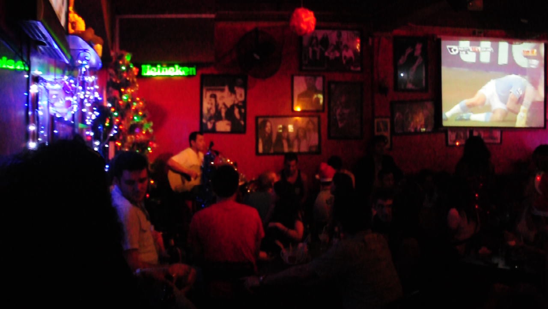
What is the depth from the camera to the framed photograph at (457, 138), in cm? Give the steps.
Opposite edges: (445, 134), (472, 134)
True size across the view ≈ 40.7 cm
Size in the image = 472 − 445 = 27 px
Focal length ≈ 520 px
Distance = focal length × true size ÷ size in the image = 520 × 40.7 ÷ 27 = 783.9 cm
